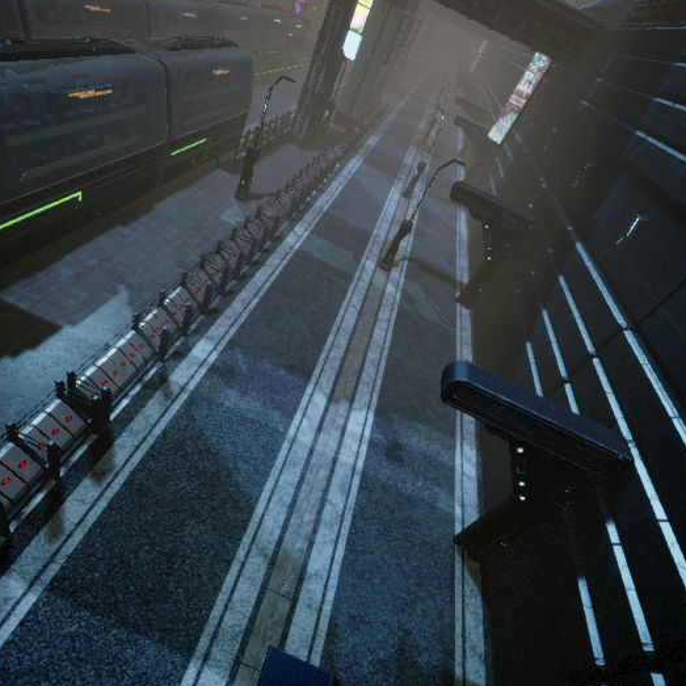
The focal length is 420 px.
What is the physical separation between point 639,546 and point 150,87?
18.9 m

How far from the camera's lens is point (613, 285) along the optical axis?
37.8 feet

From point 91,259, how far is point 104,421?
6.32 meters

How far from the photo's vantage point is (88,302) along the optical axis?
38.6 ft

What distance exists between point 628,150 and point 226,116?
1815 centimetres

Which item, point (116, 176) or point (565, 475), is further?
point (116, 176)

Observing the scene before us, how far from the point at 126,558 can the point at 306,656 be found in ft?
12.6

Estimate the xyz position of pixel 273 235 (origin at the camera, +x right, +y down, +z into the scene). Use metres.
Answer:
(-3.02, -4.64, 17.64)

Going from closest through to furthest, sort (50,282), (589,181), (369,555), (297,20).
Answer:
(369,555) → (50,282) → (589,181) → (297,20)

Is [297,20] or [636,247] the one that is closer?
[636,247]

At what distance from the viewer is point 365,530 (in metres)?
10.4

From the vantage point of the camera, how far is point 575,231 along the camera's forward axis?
14.3m

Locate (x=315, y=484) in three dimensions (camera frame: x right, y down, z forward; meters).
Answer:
(-0.72, 3.51, 10.64)

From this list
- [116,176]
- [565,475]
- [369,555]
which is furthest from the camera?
[116,176]

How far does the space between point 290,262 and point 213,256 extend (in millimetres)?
3783

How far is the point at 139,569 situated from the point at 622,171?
16.6 m

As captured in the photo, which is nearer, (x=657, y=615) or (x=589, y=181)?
(x=657, y=615)

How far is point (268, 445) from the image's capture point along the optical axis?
10.9 meters

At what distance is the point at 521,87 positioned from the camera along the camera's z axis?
33337 millimetres

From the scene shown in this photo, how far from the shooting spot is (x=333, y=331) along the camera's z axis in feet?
50.0

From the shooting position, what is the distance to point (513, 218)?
17440mm

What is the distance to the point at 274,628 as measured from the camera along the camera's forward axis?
26.9 ft

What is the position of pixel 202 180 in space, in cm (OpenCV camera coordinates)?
(-675, -781, 1941)
